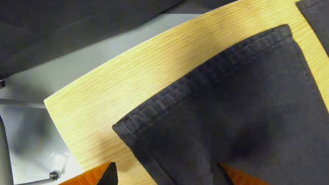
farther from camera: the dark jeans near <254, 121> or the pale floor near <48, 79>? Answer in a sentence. Between the dark jeans near <254, 121> and the pale floor near <48, 79>, the object deeper in the scene is the pale floor.
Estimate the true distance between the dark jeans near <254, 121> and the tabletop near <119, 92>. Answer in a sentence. A straight line from the dark jeans near <254, 121> to the tabletop near <119, 92> would be 13.1 centimeters long.
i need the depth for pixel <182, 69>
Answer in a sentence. In this image, the depth of pixel <182, 69> is roughly 16.5 centimeters.
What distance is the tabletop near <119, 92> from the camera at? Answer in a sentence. The tabletop near <119, 92> has a depth from the camera of 17.0 centimeters.
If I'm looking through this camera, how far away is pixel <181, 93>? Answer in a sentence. The distance between the lens and pixel <181, 93> is 16.5 centimeters.
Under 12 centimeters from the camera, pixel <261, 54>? Nope
